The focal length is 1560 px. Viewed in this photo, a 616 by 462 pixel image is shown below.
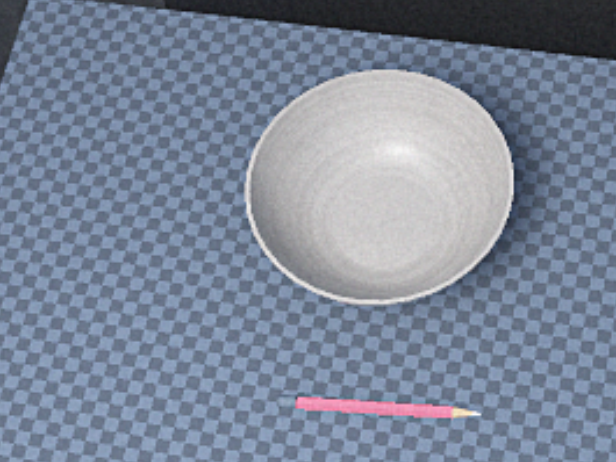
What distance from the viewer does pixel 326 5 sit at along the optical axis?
154.4cm

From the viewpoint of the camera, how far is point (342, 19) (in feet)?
5.12

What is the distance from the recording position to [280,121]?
3.574ft

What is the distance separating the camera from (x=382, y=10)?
60.27 inches

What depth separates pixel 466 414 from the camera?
3.356ft
